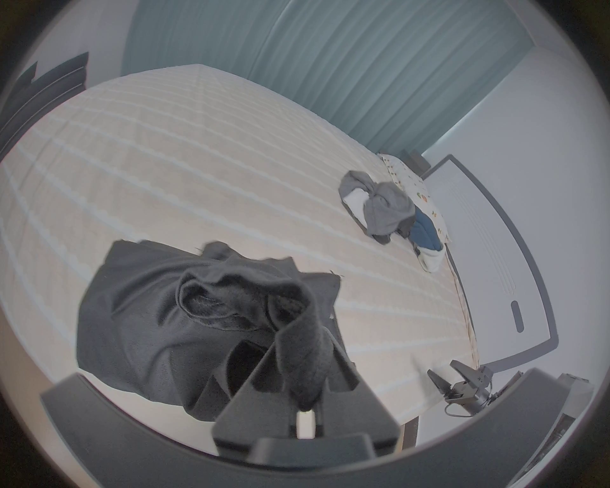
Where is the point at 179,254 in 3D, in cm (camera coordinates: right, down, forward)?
(-15.1, 1.2, 17.3)

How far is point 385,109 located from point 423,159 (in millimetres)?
586

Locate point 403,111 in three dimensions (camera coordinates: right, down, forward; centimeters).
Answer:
(86.9, -115.7, 105.5)

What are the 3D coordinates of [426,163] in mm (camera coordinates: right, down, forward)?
(1130, -748, 1215)

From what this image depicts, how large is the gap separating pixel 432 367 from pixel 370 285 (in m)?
0.325

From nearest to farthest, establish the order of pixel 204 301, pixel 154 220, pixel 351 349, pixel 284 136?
pixel 204 301, pixel 154 220, pixel 351 349, pixel 284 136

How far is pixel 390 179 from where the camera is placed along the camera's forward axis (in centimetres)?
91.5

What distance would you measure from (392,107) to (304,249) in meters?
1.594

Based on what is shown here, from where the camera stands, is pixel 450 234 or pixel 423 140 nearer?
pixel 450 234

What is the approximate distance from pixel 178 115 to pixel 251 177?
11.84 inches

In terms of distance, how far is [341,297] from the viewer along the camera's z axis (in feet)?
0.925

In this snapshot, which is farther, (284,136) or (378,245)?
(284,136)

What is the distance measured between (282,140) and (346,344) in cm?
55.8

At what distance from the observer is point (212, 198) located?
9.67 inches

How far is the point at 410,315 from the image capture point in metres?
0.363

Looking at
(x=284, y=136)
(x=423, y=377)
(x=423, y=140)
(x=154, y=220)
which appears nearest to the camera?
(x=154, y=220)

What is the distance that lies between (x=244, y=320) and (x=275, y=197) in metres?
0.239

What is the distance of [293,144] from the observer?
490 mm

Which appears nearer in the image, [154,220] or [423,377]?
[154,220]

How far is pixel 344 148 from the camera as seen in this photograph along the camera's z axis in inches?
29.77

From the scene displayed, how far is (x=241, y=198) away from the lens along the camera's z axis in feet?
0.908

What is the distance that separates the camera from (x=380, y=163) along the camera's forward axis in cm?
101.5

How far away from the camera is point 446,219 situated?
0.905 meters
